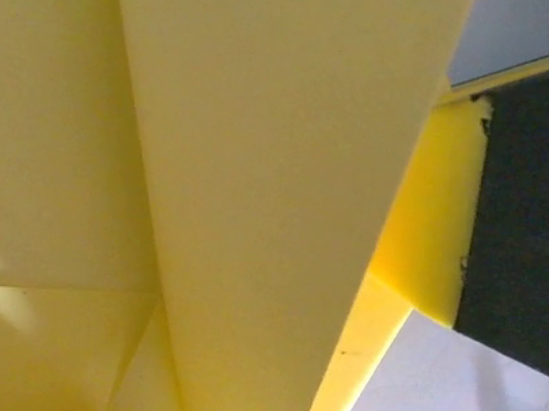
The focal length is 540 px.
distance camera the point at (86, 311)
I need it in inches. Round it. Leave out the unit.
Answer:
3
Distance of the point at (143, 11) from the lens? I need it in inches. Round it. Leave out the unit.
Answer:
3
What is the distance between the point at (419, 404) and the point at (277, 320), measured point to point? I need it in inches. Round it. Leave out the unit.
Answer:
4
please estimate depth for the point at (175, 406)
I need it in inches. Round it. Leave out the unit.
Answer:
4
Checking: how far is the point at (277, 320) from my camera right now? I need it in inches. Round it. Leave out the unit.
Answer:
3
I want to know how far the point at (502, 71) is from the camera. I need it in inches. Round it. Leave out the unit.
Answer:
6
Checking: how far is the point at (143, 11) from the point at (114, 362)? I need it in inches. Round it. Leave out the unit.
Answer:
2
